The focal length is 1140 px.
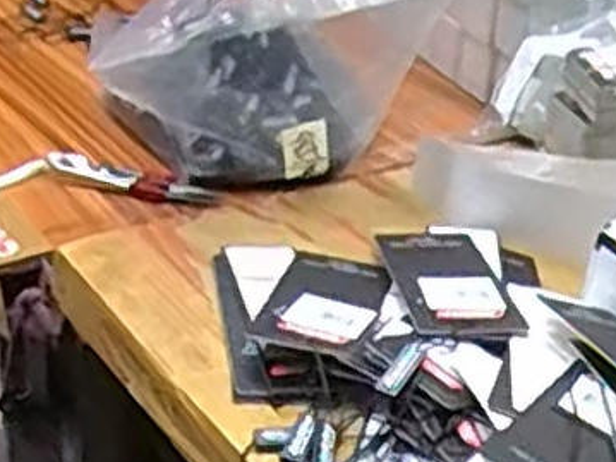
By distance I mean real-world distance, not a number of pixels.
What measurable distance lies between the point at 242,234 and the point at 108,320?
92mm

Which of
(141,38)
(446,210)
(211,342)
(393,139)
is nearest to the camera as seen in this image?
(211,342)

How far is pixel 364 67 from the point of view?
2.007ft

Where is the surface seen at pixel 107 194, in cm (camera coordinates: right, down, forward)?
(-11.2, -2.0, 64.0)

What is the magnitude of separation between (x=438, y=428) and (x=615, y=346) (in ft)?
0.31

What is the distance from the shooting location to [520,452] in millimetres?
392

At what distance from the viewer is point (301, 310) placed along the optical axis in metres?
0.49

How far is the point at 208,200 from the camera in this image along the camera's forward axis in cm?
64.1

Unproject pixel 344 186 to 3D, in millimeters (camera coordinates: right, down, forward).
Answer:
(21, -25, 650)

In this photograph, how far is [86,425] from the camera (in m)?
0.62

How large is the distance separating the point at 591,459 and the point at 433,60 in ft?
1.57

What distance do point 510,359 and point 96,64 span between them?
0.24 m

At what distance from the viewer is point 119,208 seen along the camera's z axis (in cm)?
63.0

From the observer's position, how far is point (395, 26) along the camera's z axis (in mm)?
584

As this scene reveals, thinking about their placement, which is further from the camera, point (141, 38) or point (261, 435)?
point (141, 38)

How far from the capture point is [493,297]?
51.4 cm

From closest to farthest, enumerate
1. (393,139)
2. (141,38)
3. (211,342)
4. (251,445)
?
1. (251,445)
2. (211,342)
3. (141,38)
4. (393,139)

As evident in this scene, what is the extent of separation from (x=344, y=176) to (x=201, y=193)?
84mm

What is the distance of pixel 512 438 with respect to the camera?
399 mm

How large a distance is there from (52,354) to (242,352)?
0.471 feet

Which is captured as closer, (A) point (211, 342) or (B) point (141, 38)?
(A) point (211, 342)

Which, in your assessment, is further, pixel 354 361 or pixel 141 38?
pixel 141 38

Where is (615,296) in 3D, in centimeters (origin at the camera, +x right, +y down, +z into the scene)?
(13.9, 3.0, 51.5)
